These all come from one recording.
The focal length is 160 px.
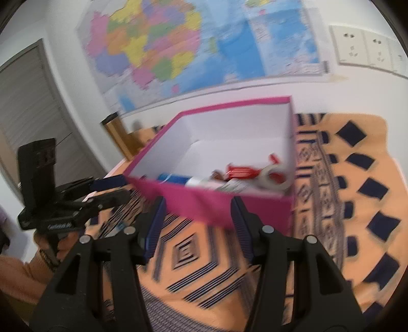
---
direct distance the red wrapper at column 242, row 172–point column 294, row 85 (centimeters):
23
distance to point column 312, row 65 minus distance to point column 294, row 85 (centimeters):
-5
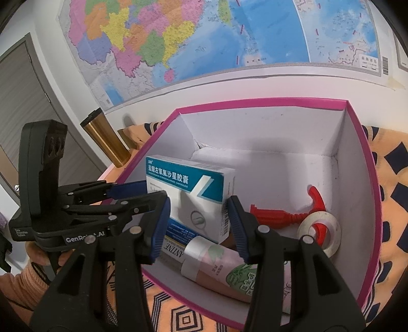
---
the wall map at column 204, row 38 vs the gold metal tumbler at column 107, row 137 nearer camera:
wall map
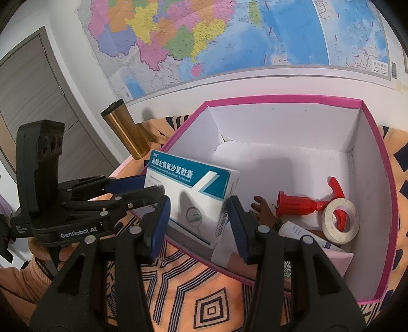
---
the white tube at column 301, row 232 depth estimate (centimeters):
13
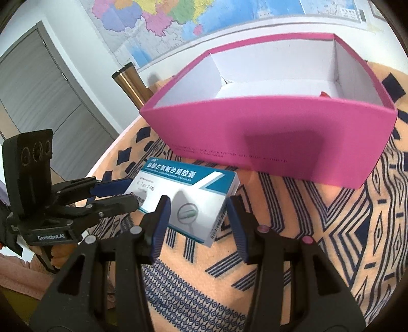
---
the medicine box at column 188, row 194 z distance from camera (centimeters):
13
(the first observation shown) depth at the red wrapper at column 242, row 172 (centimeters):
28
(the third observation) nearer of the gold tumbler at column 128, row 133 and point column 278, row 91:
point column 278, row 91
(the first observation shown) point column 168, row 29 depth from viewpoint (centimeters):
31
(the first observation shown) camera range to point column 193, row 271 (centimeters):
19
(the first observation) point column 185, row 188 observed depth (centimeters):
19
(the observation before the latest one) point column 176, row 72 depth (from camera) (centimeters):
35
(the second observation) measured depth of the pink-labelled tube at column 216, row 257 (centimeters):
12
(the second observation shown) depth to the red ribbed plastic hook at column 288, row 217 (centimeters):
16
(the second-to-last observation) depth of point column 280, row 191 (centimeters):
18
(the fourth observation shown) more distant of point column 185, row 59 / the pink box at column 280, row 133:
point column 185, row 59
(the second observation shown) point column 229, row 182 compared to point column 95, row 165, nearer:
point column 229, row 182
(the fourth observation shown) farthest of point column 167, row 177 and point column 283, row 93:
point column 283, row 93
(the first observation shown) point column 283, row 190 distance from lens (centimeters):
20
